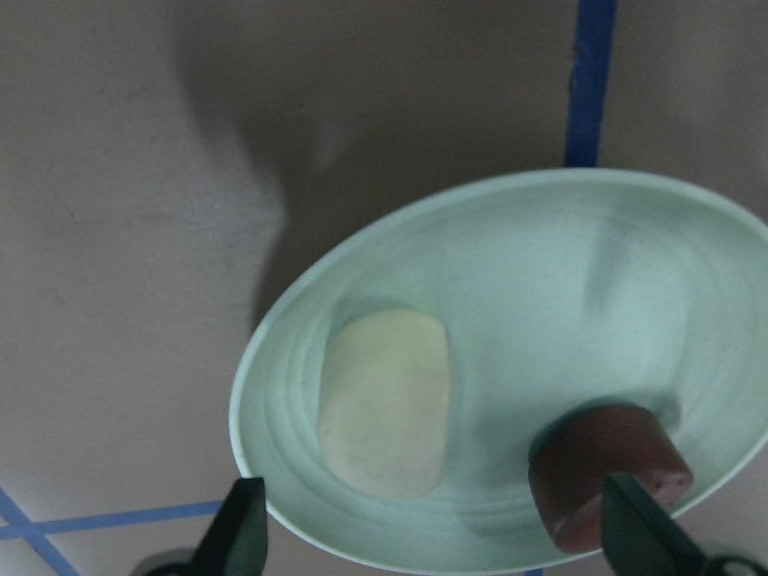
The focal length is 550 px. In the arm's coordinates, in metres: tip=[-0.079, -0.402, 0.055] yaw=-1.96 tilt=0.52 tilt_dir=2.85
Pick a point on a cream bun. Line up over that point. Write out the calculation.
Cream bun: pixel (387, 402)
Going straight down, the gripper lands at: (423, 443)
Gap right in the picture ≈ -0.011 m
Gap up in the picture ≈ 0.015 m
Picture right, in the arm's axes = (cos(yaw), sin(yaw)) = (cos(-1.96), sin(-1.96)) = (-0.379, -0.925)
Picture up, in the arm's axes = (-sin(yaw), cos(yaw)) = (0.925, -0.379)
Move = gap right × picture right + gap up × picture up = -0.011 × (-0.379, -0.925) + 0.015 × (0.925, -0.379) = (0.018, 0.004) m
Target = tip + move = (-0.079, -0.402) + (0.018, 0.004) = (-0.061, -0.398) m
Length of the move = √(0.018² + 0.004²) = 0.018 m
Lined up before moving (within 0.02 m)? 0.018 < 0.02, so yes
